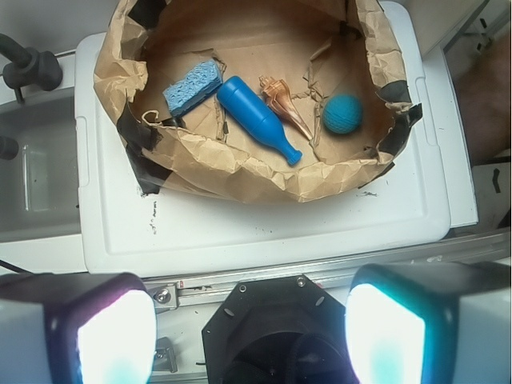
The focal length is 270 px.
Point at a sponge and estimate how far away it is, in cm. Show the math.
Position in the image: (194, 87)
Endpoints: (168, 107), (218, 68)
Span in the image = sqrt((218 - 168)**2 + (107 - 68)**2) = 63 px
Real span ~ 6.7 cm
Distance = focal length * real span / span in the image = 270 * 6.7 / 63 = 28.7 cm
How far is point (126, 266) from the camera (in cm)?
28.6
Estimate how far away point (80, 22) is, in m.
0.293
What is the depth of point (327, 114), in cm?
27.3
